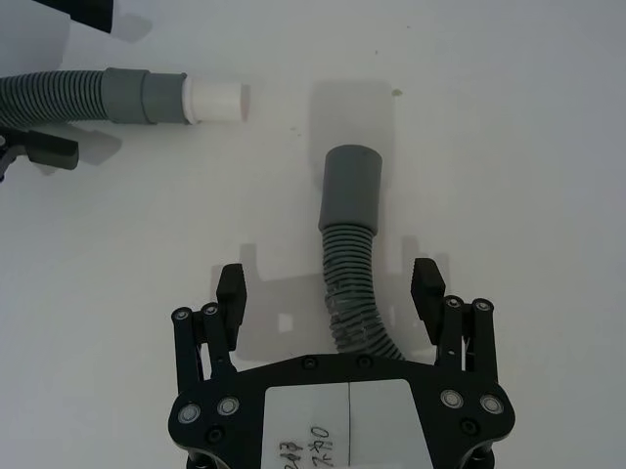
Determine the distance from the point at (286, 45) to the plain grey cuff located at (352, 187). A rough figure will do. Tell me briefly. Best guess: 120 mm.
The point at (521, 220) from the point at (467, 125), distance? A rough figure will do. Answer in a sentence. I get 65 mm.
Estimate depth: the plain grey cuff located at (352, 187). A rough figure will do. Tell me briefly. About 192 mm from the camera.
What is the depth value of the point at (521, 220)? A rough figure will do. Answer in a sentence. That's 213 mm.
Can you see whether the point at (317, 340) or the point at (467, 125) is farther from the camera? Answer in a sentence. The point at (467, 125) is deeper.
I'm trying to figure out if the point at (142, 164) or the point at (335, 260) is closer to the camera. Which? Answer in a sentence. The closer one is the point at (335, 260).
Can you tell how far the point at (286, 45) is from the camera? A rough figure will do. Tell me briefly. 247 mm from the camera.
